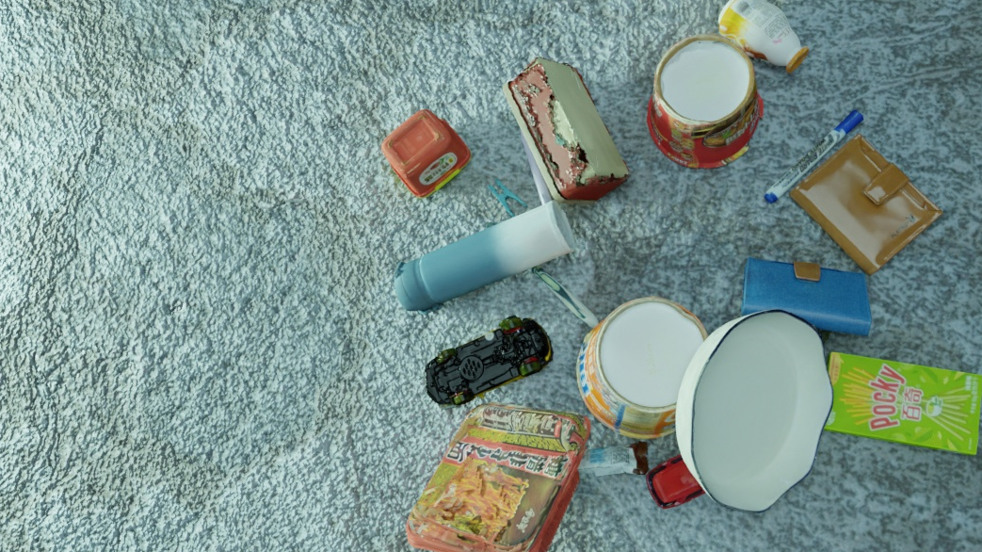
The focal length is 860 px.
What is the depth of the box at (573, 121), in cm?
101.3
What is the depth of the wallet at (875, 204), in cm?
97.4
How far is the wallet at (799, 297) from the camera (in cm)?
93.8
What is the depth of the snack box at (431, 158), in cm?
106.0
